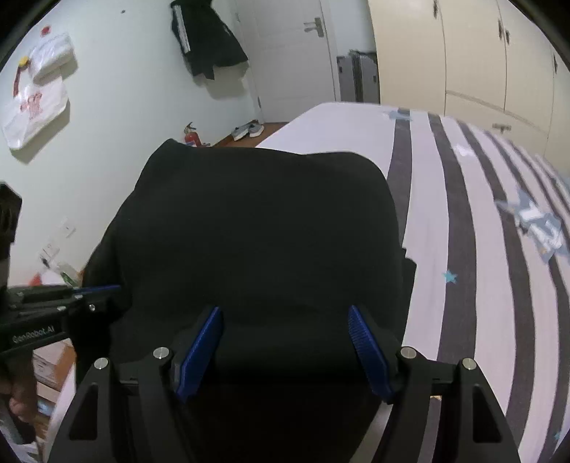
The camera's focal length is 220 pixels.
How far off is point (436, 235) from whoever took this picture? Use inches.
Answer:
Looks like 9.2 in.
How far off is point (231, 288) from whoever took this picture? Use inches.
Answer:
Looks like 4.9 in.
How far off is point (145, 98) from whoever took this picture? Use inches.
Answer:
Looks like 45.5 in.
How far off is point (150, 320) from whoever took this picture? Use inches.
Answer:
Looks like 4.9 in.
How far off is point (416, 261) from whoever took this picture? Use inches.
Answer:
Looks like 8.5 in.
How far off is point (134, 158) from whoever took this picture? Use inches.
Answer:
Looks like 48.8 in.
